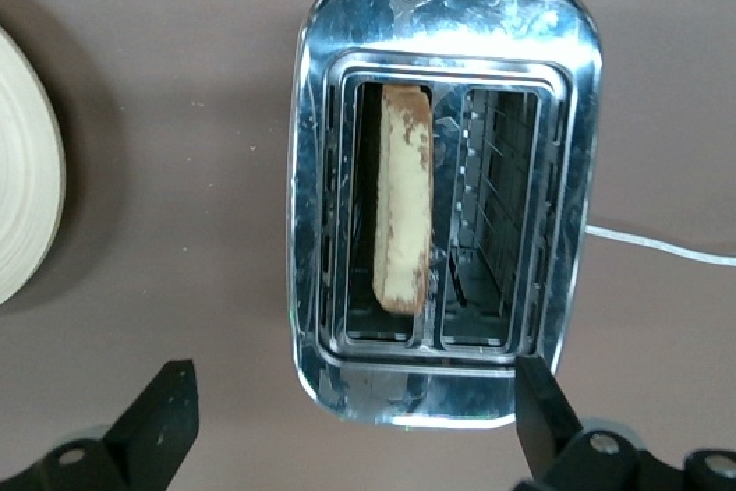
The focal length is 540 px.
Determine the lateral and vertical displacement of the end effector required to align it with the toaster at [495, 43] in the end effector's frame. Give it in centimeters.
right: 6.0 cm and up: 10.8 cm
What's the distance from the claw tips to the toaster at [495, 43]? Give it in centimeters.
approx. 16.0 cm
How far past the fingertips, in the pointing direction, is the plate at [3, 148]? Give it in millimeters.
approx. 270 mm
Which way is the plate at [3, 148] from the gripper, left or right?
left
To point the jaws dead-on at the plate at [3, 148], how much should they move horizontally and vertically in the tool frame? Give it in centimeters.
left: 29.5 cm and up: 4.7 cm
